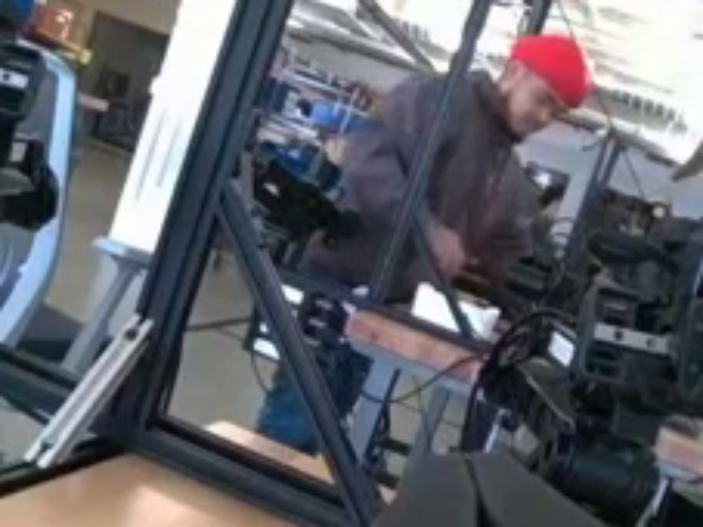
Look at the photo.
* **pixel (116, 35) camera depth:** 5.09 m
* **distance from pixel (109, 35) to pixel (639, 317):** 4.79 m
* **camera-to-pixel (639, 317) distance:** 0.64 m
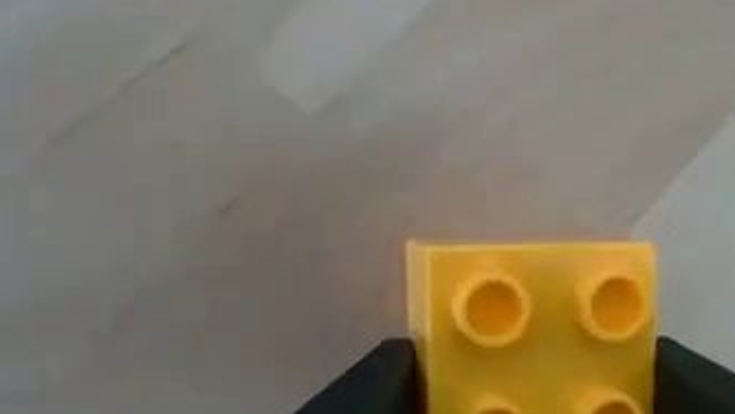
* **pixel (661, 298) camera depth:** 0.11 m
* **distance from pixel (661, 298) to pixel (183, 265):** 0.08 m
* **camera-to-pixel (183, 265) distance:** 0.11 m
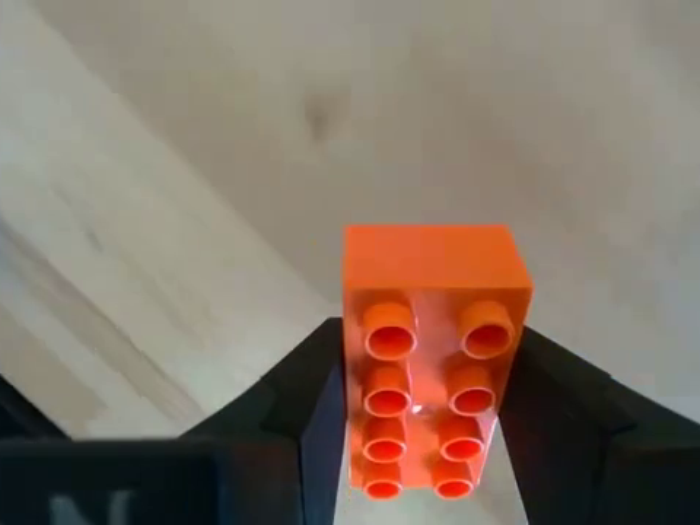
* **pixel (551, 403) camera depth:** 0.07 m
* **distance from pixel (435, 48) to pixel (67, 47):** 0.15 m
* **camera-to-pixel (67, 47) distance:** 0.19 m
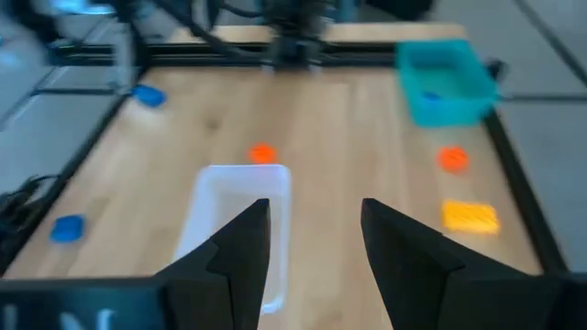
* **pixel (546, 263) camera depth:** 0.36 m
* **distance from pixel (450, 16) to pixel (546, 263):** 2.51 m
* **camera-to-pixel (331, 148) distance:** 0.52 m
